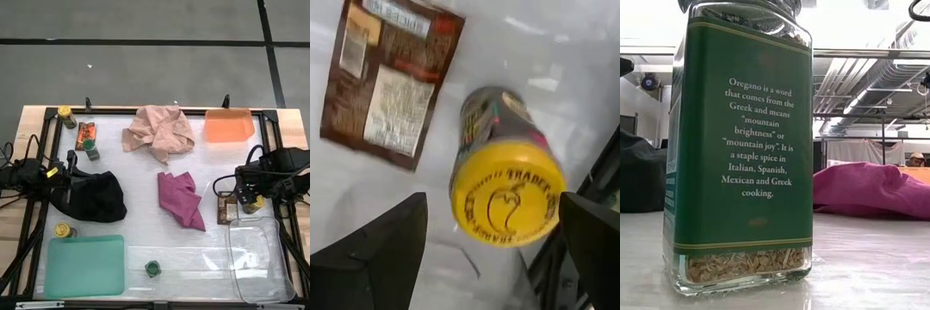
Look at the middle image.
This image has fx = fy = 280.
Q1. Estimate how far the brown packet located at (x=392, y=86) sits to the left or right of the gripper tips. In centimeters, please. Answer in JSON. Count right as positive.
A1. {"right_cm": -6.4}

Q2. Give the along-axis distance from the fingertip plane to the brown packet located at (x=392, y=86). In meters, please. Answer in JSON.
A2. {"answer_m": 0.097}

